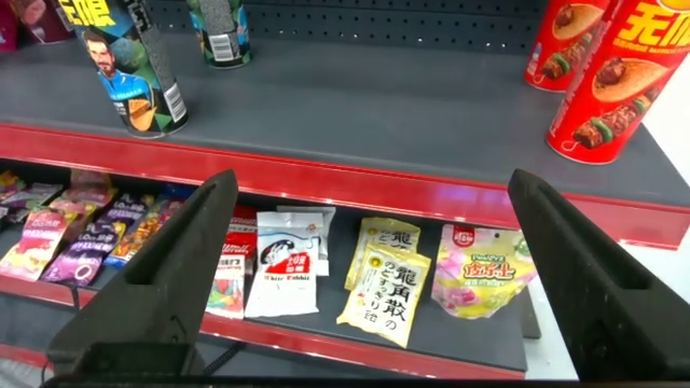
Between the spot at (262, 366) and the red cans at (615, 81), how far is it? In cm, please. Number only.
103.2
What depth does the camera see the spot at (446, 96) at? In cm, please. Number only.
44.1
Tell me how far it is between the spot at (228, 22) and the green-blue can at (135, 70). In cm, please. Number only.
19.2
